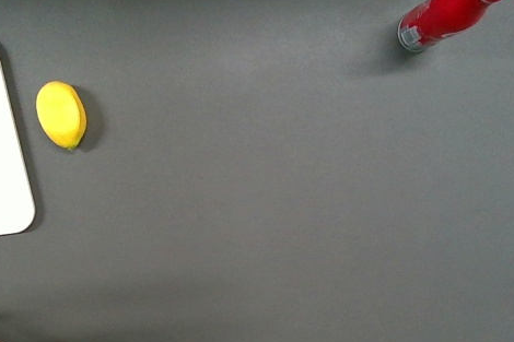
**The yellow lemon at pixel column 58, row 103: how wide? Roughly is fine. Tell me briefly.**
About 6 centimeters.

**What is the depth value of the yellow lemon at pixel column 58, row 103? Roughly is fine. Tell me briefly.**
Depth: 53 centimeters.

